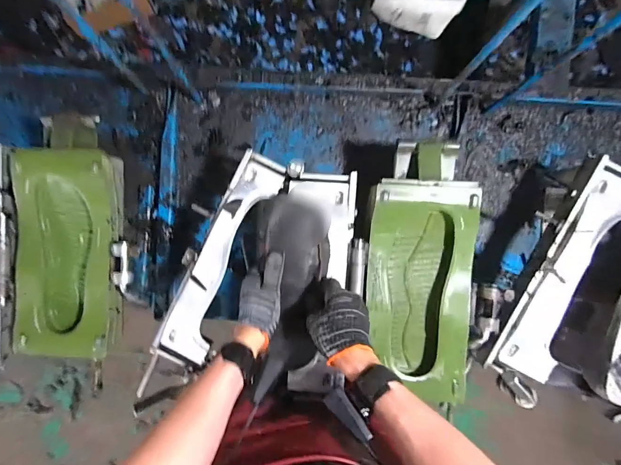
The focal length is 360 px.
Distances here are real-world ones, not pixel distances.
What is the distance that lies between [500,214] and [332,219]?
1.316 ft

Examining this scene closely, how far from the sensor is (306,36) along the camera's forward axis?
4.886 ft

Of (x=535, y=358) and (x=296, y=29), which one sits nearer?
(x=535, y=358)

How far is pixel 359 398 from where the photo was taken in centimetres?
46.9

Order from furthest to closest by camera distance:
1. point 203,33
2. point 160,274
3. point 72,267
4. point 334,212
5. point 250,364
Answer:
point 203,33 > point 160,274 > point 72,267 > point 334,212 > point 250,364

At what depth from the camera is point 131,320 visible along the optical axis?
1.61 m

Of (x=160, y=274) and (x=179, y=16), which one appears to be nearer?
(x=160, y=274)

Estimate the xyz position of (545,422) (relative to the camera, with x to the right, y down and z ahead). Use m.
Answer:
(1.004, 0.815, 1.600)

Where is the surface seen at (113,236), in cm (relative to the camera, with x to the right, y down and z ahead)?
(-35.8, 0.7, 62.2)

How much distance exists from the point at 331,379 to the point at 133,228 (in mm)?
524

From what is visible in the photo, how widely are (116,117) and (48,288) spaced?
0.39 metres

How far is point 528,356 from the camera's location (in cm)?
61.3

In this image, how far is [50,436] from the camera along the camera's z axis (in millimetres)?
1502

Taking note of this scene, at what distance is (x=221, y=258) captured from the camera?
0.60 m

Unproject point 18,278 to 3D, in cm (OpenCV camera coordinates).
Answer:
(-53.4, 8.5, 61.3)

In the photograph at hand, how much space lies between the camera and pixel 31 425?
154.0cm

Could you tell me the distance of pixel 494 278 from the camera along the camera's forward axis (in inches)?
30.26

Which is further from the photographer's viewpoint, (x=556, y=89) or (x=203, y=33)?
(x=203, y=33)

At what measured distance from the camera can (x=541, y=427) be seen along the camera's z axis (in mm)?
1605

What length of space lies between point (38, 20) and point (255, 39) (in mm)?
920

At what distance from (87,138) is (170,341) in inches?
15.64

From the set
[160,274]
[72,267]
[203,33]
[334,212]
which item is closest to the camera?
[334,212]

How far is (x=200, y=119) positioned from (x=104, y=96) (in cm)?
22.6
